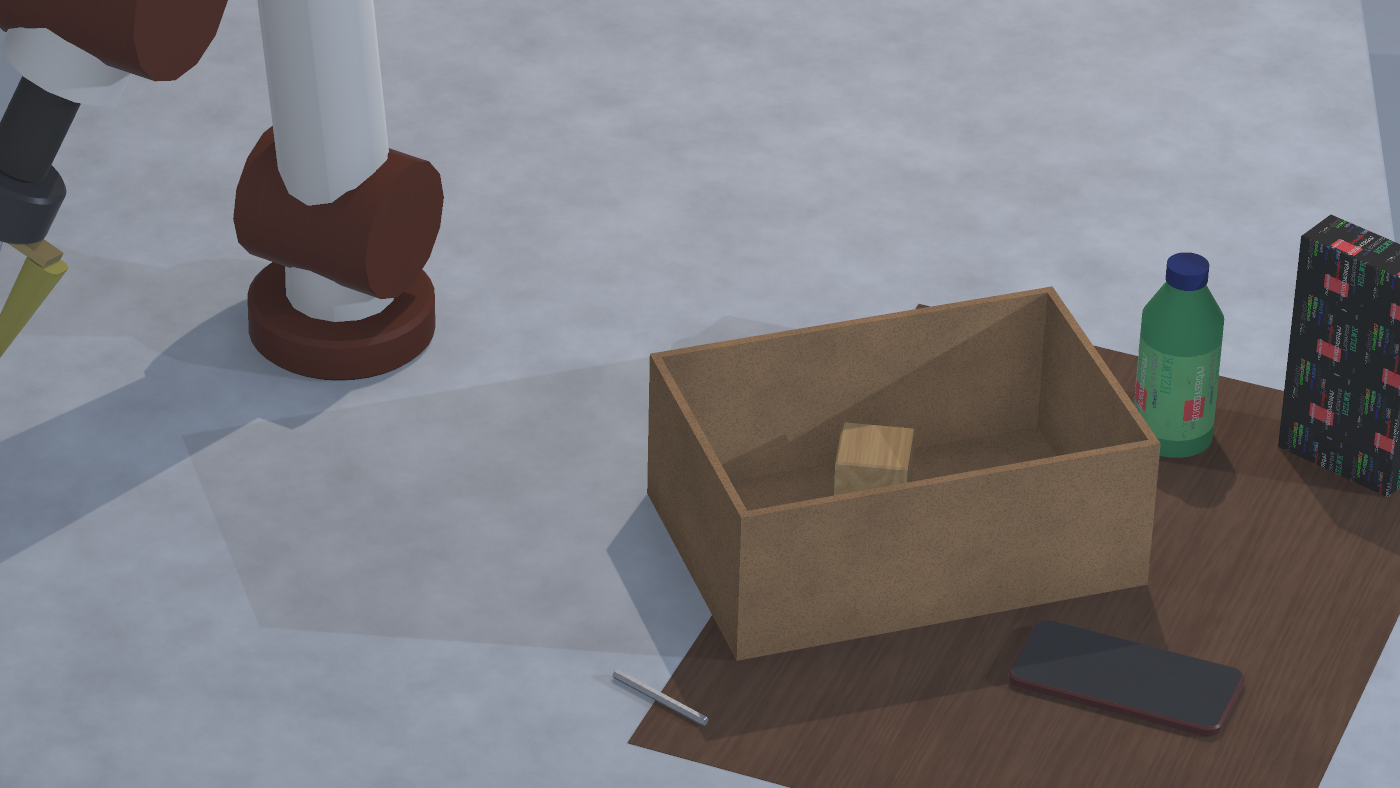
**Question:** Estimate how far the bottle located at (1180, 358) lies from the block located at (872, 457) in the physical scene.
**Answer:** 0.24 meters

**Question:** What depth does the camera see the point at (388, 365) at?
**Answer:** 3.56 meters

**Question:** What's the depth of the bottle located at (1180, 358) in this frame?
**Answer:** 3.45 meters

**Question:** What's the distance to the block located at (872, 457) from the camera position?
**Answer:** 3.40 meters

**Question:** dist the point at (388, 365) to the point at (53, 738)?
**Answer:** 0.47 meters

